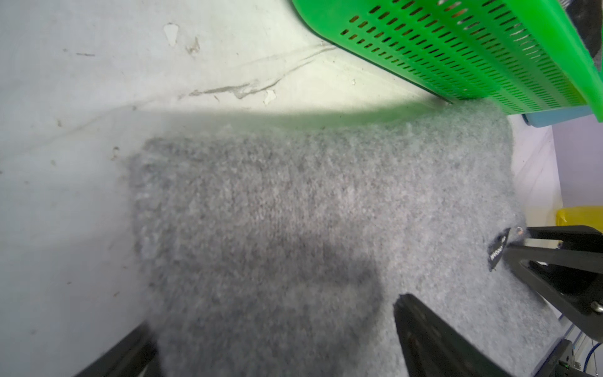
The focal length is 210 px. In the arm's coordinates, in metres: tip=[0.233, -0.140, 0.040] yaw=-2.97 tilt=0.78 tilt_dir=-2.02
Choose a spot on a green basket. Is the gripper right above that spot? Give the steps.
Green basket: at (503, 50)
Where the gripper would land: (298, 305)
Gap right in the image ≈ 0.119 m
Gap up in the image ≈ 0.133 m
Image right, in the arm's axes = (cos(yaw), sin(yaw)) = (cos(-2.97), sin(-2.97)) = (-0.985, -0.171)
Image up, in the arm's axes = (-sin(yaw), cos(yaw)) = (0.171, -0.985)
Move = gap right * image right + gap up * image up = 0.119 * (-0.985, -0.171) + 0.133 * (0.171, -0.985) = (-0.094, -0.151) m
Goal = tip + move = (0.233, -0.140) + (-0.094, -0.151) = (0.139, -0.291) m
Length of the move = sqrt((-0.094)^2 + (-0.151)^2) = 0.178 m
Lined up (within 0.02 m)? 0.178 >= 0.02, so no
